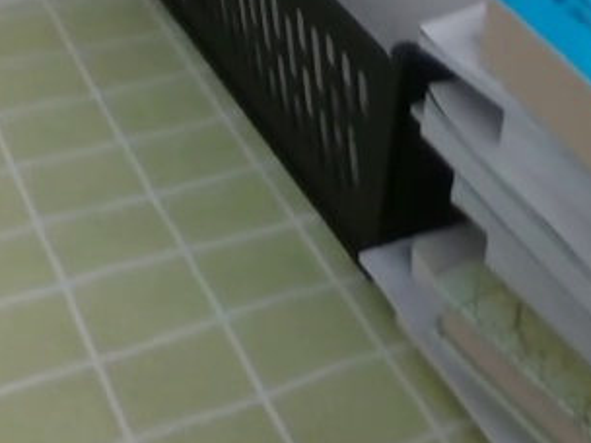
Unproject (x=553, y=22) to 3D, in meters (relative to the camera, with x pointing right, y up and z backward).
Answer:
(0.076, 0.059, -0.342)

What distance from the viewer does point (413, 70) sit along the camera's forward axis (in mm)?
402

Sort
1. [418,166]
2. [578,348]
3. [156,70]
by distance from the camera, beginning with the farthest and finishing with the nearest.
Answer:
[156,70] > [418,166] > [578,348]

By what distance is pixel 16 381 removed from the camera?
0.43m

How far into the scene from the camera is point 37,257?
48.0 cm

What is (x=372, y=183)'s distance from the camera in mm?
447

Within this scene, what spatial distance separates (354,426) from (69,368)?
4.16 inches

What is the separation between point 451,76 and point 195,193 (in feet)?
0.49

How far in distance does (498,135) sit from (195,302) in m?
0.15

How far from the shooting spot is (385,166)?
16.93 inches

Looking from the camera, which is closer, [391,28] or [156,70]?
[391,28]

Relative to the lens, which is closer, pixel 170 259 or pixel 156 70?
pixel 170 259

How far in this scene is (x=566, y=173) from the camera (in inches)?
13.46

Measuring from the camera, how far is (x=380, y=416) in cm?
42.1

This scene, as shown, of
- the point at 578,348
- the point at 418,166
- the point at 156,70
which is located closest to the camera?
the point at 578,348

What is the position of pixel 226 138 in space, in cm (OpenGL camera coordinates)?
(-3.2, 3.8, -54.1)

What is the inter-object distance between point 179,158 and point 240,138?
1.19 inches

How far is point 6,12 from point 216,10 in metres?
0.13

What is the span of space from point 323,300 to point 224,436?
7.4cm

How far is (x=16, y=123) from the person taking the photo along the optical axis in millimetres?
547

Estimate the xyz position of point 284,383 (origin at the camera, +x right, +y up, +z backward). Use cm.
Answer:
(-0.4, -5.9, -43.2)

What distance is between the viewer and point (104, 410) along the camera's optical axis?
42.2 cm

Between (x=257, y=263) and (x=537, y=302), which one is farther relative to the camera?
(x=257, y=263)
